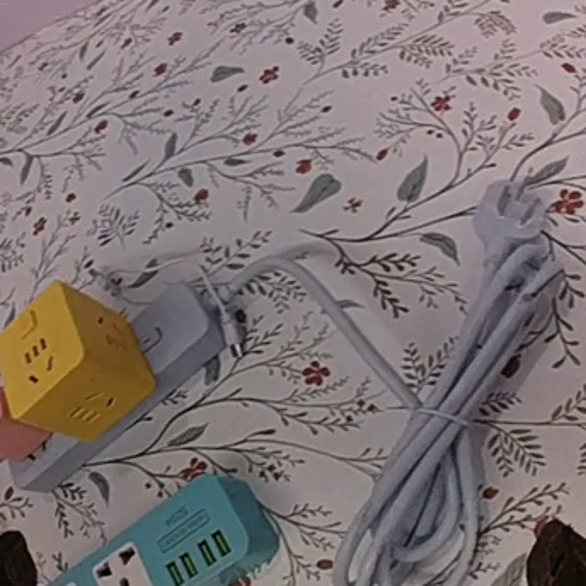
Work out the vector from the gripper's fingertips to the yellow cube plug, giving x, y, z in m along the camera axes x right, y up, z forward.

-0.099, 0.005, 0.176

